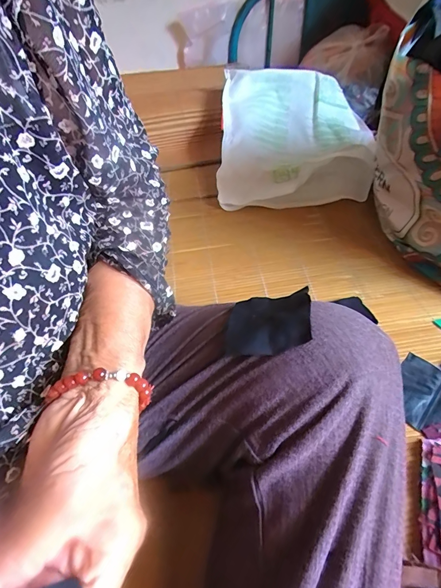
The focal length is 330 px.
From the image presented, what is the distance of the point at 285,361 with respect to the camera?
0.22m

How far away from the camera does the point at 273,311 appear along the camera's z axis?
0.821 feet

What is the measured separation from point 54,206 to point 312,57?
3.285 feet

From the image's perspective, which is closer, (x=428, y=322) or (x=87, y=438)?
(x=87, y=438)

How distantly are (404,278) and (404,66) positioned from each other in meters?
0.26

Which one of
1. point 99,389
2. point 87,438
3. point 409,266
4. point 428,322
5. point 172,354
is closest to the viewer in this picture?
point 87,438

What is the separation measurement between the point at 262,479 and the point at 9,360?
16.8 centimetres

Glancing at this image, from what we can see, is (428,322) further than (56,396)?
Yes

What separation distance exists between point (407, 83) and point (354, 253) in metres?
0.23

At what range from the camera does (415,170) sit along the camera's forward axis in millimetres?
387

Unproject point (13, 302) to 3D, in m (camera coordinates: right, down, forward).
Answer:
(-0.116, 0.005, 0.184)

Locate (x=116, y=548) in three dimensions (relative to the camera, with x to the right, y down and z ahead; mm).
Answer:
(-52, 126, 163)

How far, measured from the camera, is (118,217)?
0.821ft

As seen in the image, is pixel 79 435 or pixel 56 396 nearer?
pixel 79 435

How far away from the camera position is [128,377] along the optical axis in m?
0.20

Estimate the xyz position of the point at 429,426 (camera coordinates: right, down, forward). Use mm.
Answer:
(202, 128, 317)

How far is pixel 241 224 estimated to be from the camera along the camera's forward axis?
1.893 feet

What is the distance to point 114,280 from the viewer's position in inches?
9.20

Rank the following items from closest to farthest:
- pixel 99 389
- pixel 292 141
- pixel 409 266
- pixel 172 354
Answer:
pixel 99 389
pixel 172 354
pixel 409 266
pixel 292 141

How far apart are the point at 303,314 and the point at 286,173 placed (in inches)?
18.29

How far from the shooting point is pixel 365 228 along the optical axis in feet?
1.75

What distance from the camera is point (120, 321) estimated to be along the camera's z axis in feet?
0.72

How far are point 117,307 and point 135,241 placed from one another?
0.05 metres
